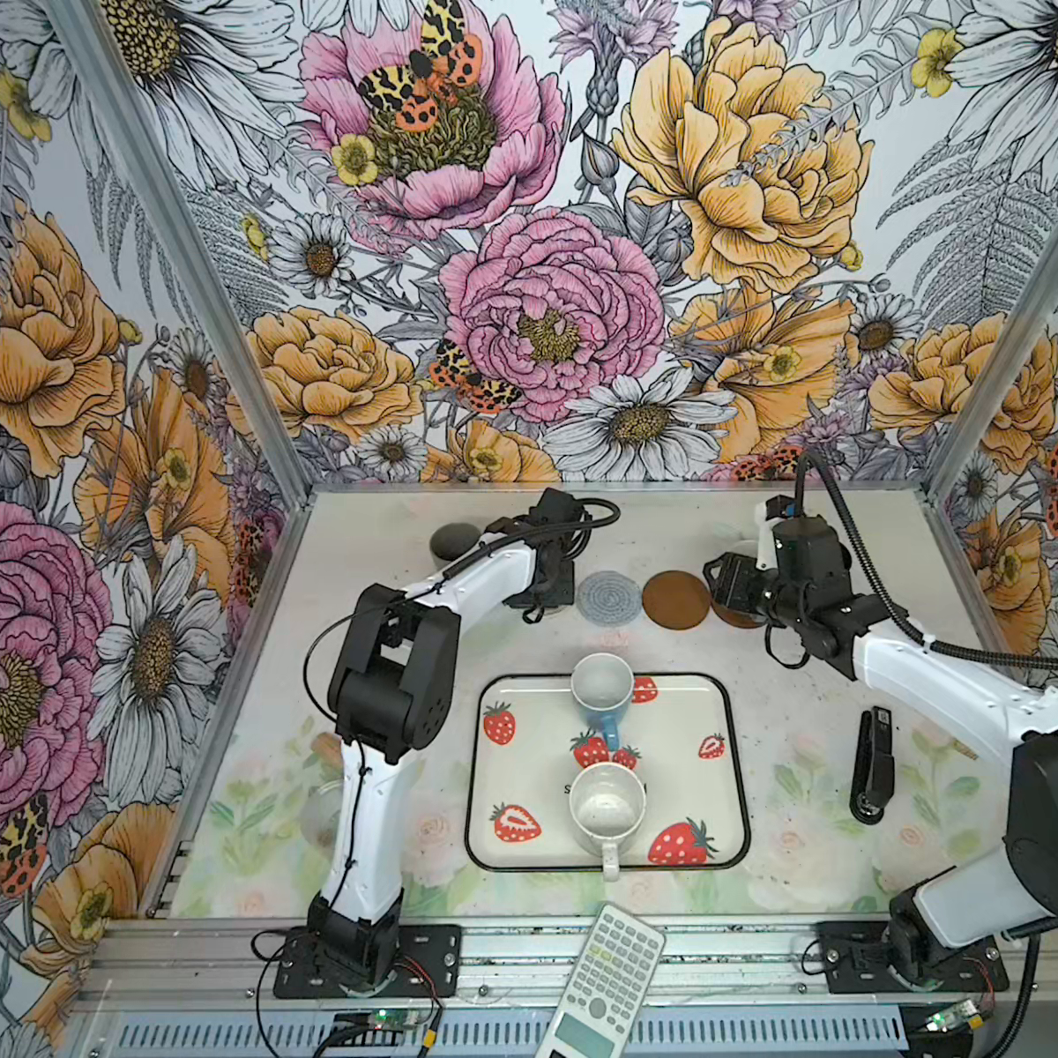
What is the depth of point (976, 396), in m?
1.121
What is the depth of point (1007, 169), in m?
0.878
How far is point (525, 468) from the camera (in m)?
1.269
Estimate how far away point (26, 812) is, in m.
0.670
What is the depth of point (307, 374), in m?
1.098
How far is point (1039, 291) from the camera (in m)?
0.970
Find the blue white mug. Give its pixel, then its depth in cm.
(603, 682), 92.8 cm
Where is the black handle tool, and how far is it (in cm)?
(873, 783), 83.5 cm
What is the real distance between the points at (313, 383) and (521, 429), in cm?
35.3
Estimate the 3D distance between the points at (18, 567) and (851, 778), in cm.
98.3
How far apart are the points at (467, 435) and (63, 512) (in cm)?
61.5
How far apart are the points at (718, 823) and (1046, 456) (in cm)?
72.2
